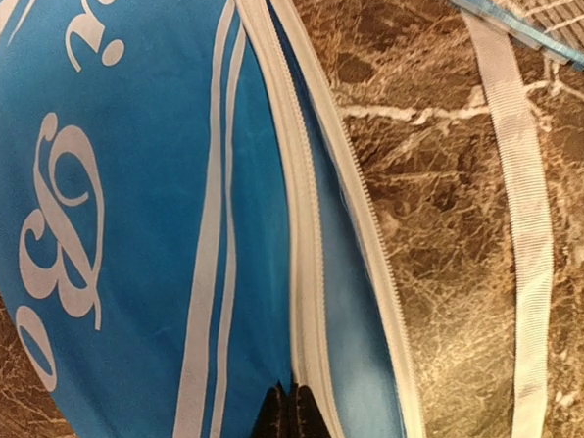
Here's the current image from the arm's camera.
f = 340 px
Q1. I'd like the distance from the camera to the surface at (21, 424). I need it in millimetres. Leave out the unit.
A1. 125

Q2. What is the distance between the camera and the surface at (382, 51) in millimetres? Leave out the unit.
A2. 135

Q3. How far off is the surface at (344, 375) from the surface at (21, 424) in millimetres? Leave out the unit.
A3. 188

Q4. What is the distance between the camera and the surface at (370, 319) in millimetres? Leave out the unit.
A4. 125

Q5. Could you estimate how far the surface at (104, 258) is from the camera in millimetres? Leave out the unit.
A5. 128

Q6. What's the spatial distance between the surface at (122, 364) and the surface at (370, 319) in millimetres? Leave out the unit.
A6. 107

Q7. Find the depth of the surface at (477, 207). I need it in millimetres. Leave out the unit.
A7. 130

